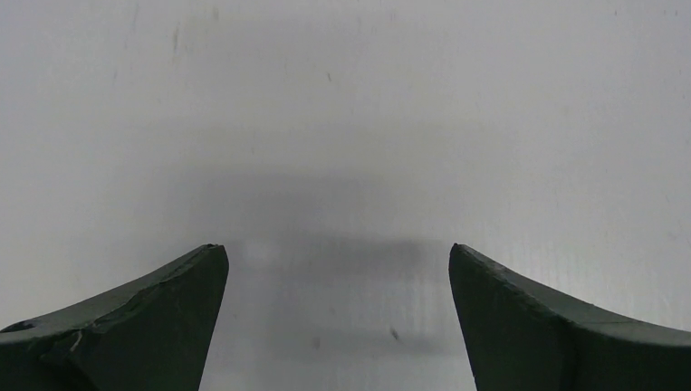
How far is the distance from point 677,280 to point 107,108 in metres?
0.297

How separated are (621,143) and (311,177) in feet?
0.480

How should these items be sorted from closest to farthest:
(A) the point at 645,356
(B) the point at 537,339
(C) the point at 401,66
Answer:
(A) the point at 645,356, (B) the point at 537,339, (C) the point at 401,66

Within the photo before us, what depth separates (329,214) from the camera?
0.635 feet

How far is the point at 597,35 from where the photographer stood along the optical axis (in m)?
0.194

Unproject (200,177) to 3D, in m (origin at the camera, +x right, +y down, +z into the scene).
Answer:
(-0.077, -0.009, 0.207)

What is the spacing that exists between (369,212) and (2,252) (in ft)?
0.681

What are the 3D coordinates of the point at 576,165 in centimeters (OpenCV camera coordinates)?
(10.7, -1.4, 18.2)

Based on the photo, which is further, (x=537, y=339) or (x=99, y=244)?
(x=99, y=244)

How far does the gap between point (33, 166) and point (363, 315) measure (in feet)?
0.680

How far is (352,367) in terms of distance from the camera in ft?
0.585

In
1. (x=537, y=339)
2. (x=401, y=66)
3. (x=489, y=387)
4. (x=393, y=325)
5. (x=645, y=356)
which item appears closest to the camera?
(x=645, y=356)

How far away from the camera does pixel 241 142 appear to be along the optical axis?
20.8 cm

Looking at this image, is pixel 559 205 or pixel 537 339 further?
pixel 559 205

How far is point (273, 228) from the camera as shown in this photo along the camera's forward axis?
19.6 cm

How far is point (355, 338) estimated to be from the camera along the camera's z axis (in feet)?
0.592

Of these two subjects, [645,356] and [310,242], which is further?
[310,242]

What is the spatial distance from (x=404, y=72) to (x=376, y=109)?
0.024m

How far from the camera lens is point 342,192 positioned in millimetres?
195

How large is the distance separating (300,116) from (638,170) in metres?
0.161

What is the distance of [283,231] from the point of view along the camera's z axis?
19.5cm

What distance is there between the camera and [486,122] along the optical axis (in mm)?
192

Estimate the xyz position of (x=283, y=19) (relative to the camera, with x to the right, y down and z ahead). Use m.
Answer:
(-0.035, -0.098, 0.219)
